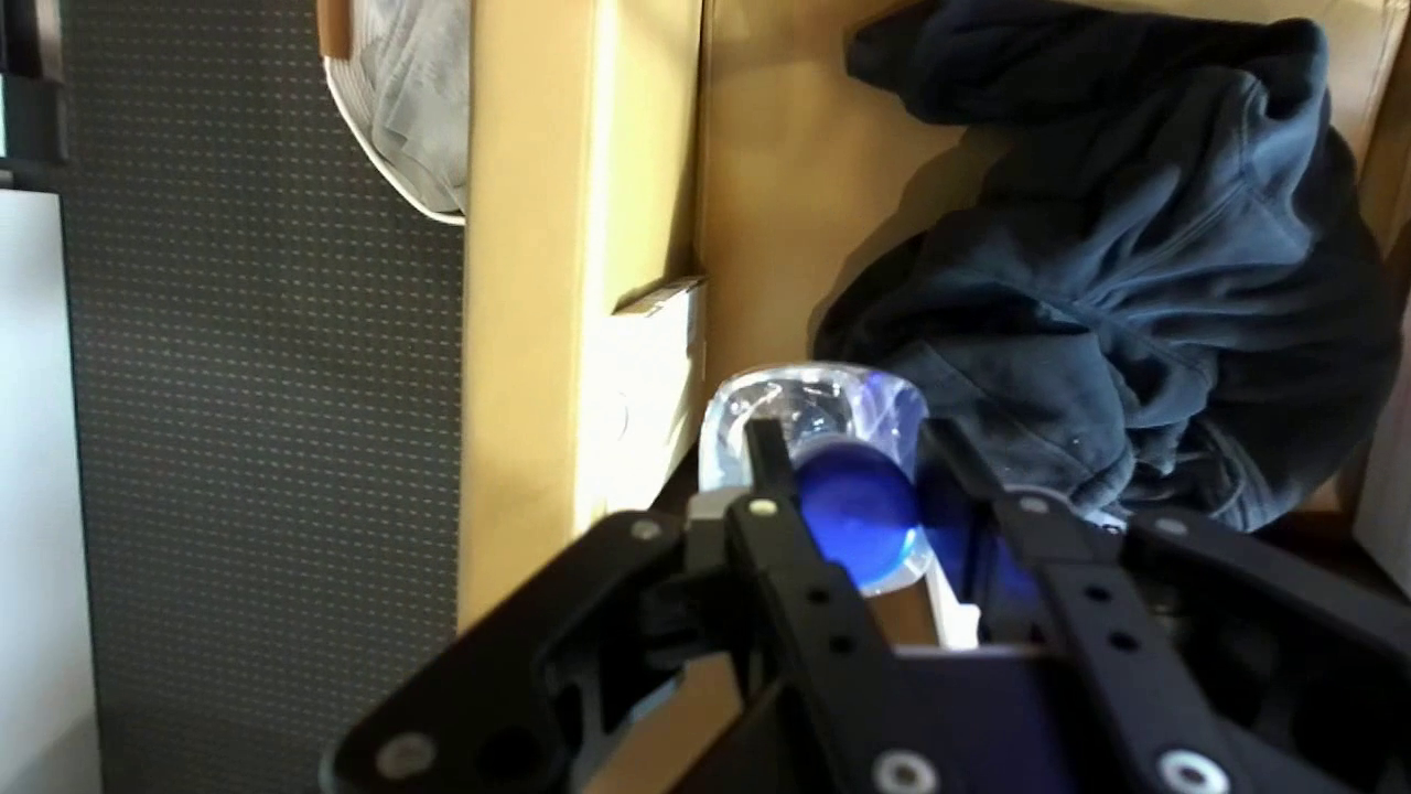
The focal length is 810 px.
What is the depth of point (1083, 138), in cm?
56.8
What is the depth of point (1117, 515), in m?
0.583
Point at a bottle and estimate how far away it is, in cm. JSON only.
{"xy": [854, 450], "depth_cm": 17.7}
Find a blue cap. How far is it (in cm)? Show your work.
Location: (860, 508)
Edges: (828, 444), (894, 571)
Size in the image = sqrt((894 - 828)^2 + (571 - 444)^2) = 143 px
Actual size: about 3.0 cm
Depth = focal length * actual size / size in the image = 810 * 3.0 / 143 = 17.0 cm
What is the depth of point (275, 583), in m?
1.521
